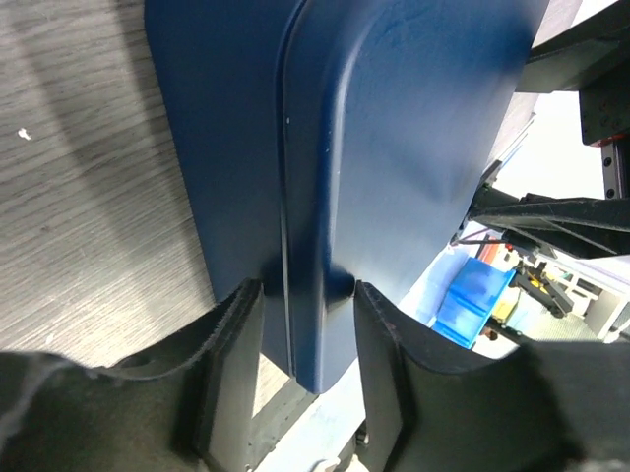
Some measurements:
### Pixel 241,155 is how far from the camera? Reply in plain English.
About 4.3 inches.

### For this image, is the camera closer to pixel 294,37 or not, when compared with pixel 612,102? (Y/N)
Y

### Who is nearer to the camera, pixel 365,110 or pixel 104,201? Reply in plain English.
It's pixel 365,110.

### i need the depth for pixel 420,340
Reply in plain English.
About 3.3 inches.

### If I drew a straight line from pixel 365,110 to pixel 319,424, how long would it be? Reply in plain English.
Just about 21.0 inches.

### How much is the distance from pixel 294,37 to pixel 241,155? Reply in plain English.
Somewhere around 1.5 inches.

